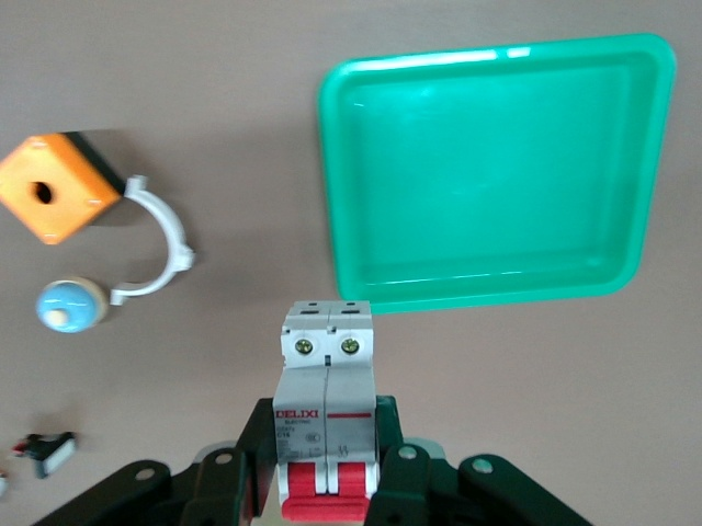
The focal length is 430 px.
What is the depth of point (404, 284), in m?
0.492
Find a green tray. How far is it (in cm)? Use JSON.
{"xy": [490, 172], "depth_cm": 45.0}
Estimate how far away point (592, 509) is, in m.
0.645
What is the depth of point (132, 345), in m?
0.520
